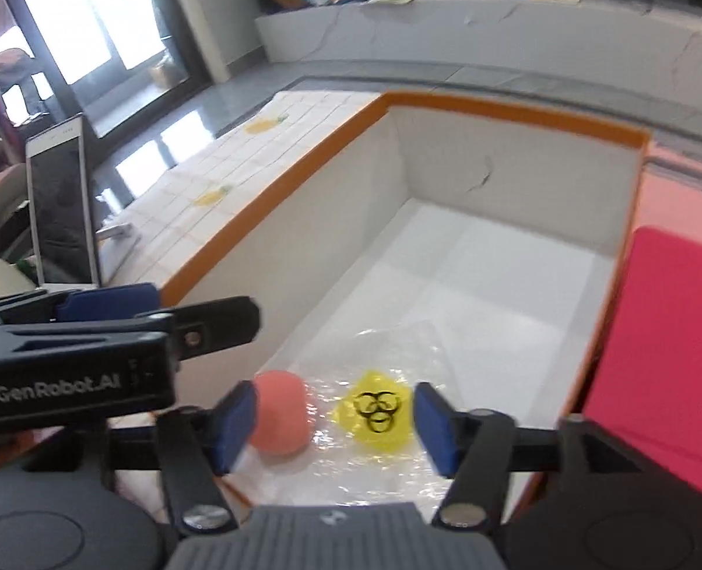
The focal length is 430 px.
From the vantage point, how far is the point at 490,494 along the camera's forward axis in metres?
0.062

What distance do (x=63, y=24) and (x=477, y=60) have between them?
258.4 centimetres

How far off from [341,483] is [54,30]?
10.435 ft

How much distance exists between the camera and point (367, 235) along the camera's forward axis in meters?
0.378

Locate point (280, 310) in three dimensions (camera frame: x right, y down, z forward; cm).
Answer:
(-5.2, 1.9, 31.9)

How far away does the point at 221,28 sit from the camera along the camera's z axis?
2220mm

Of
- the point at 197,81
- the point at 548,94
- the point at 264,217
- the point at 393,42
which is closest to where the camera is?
the point at 264,217

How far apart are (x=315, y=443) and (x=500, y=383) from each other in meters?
0.125

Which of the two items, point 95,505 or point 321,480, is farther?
point 321,480

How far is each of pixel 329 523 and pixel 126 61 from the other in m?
3.339

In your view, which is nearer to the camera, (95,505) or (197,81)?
(95,505)

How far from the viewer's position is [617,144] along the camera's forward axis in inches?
9.61

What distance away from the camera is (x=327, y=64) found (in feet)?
6.749

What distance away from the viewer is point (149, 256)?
18.45 inches

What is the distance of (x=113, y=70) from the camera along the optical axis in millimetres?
2474

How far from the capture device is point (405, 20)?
5.379ft

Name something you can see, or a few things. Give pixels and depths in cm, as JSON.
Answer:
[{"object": "pink soft ball", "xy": [280, 412], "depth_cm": 25.0}, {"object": "stand", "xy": [115, 249], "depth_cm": 49.5}, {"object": "yellow biohazard label", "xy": [375, 410], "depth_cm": 25.9}]

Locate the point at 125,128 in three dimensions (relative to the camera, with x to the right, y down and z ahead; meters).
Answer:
(-1.315, -0.923, 2.208)
